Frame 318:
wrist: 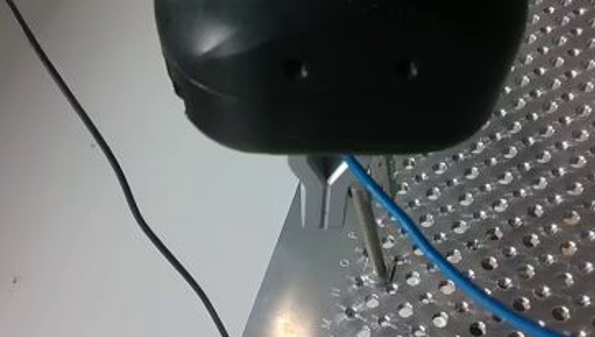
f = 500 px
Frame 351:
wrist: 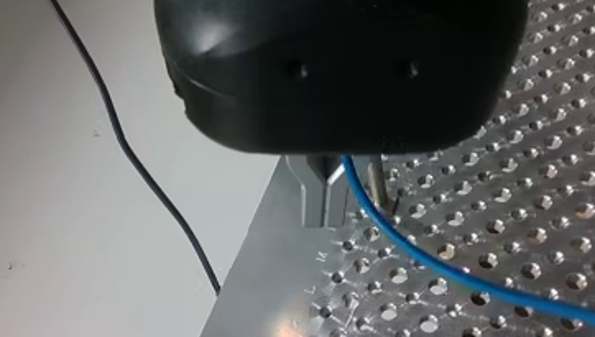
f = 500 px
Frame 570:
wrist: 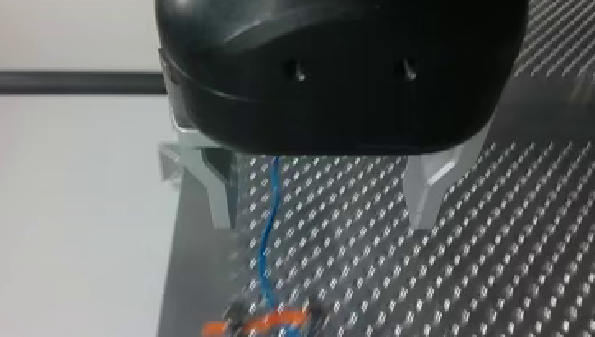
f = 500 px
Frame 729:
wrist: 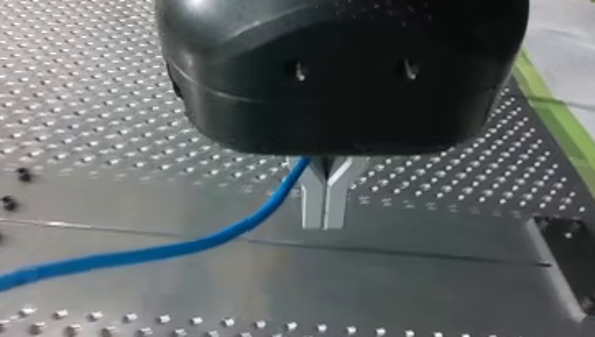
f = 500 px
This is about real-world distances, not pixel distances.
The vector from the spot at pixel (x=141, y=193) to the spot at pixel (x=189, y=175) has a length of 42mm.
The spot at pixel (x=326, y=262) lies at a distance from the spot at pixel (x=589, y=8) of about 850mm.
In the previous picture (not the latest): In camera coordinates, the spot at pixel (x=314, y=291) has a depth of 362mm.
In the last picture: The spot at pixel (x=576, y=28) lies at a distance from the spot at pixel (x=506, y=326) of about 676mm.
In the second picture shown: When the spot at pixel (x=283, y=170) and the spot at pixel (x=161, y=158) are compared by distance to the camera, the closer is the spot at pixel (x=283, y=170).
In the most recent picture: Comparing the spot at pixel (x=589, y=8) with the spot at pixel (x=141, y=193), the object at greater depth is the spot at pixel (x=589, y=8).
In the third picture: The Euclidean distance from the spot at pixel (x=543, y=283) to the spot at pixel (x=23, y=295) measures 387mm.
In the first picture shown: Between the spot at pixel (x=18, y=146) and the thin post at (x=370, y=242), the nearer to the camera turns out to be the thin post at (x=370, y=242).
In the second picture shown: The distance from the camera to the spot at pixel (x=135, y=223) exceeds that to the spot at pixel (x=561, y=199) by 886mm.
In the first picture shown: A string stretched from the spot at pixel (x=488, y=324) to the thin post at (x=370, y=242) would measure 86mm.
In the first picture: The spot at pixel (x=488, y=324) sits 279mm from the camera.
